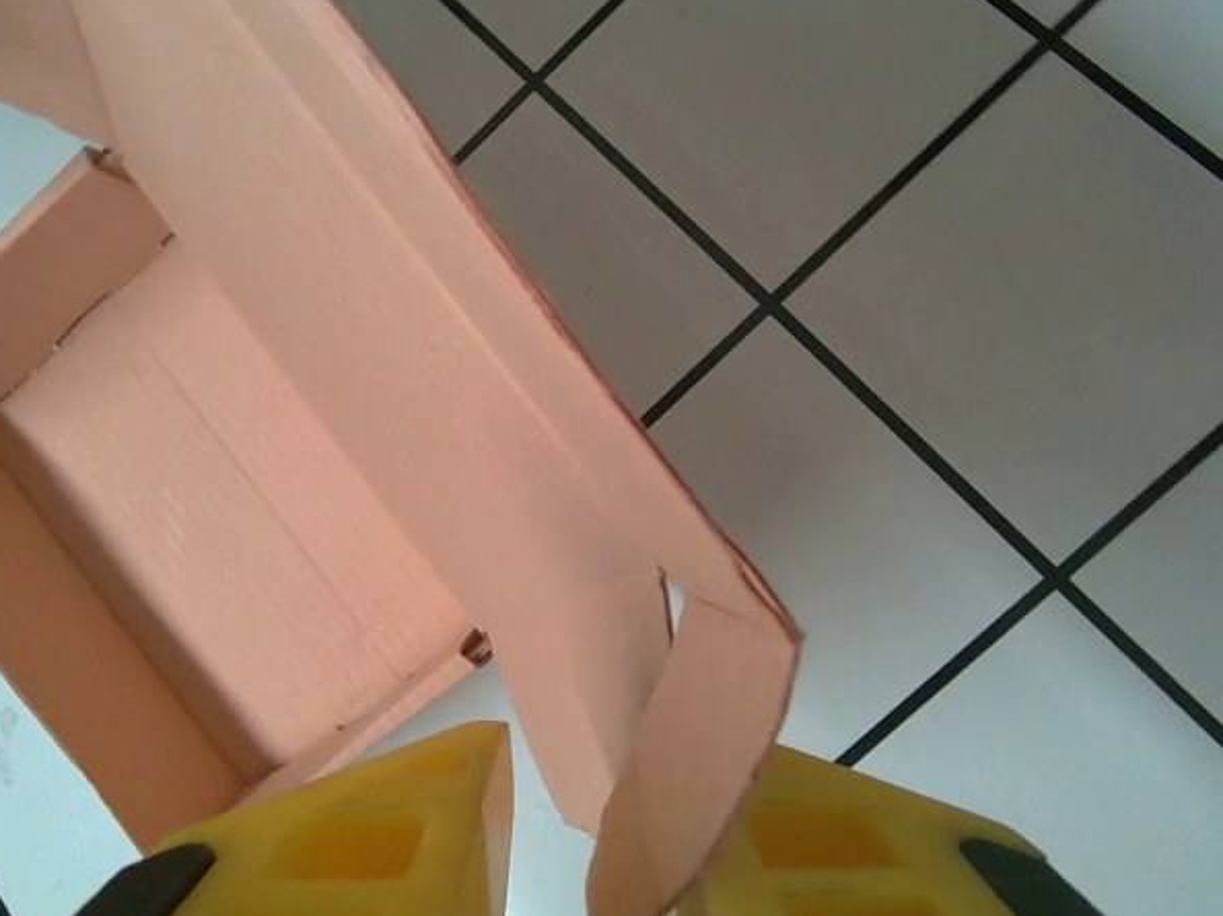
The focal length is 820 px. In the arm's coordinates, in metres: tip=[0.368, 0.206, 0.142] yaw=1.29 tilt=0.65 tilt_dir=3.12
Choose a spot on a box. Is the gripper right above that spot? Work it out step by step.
Box: pixel (264, 451)
Going straight down, the gripper lands at: (670, 661)
Error right in the image: about -0.112 m
Error up in the image: about 0.059 m
Image right, in the arm's axes = (cos(yaw), sin(yaw)) = (cos(1.29), sin(1.29)) = (0.277, 0.961)
Image up, in the arm's axes = (-sin(yaw), cos(yaw)) = (-0.961, 0.277)
Move = error right * image right + error up * image up = -0.112 * (0.277, 0.961) + 0.059 * (-0.961, 0.277) = (-0.088, -0.091) m
Goal = tip + move = (0.368, 0.206) + (-0.088, -0.091) = (0.280, 0.115) m
Length of the move = sqrt((-0.088)^2 + (-0.091)^2) = 0.127 m
Lined up (within 0.02 m)? 0.127 >= 0.02, so no
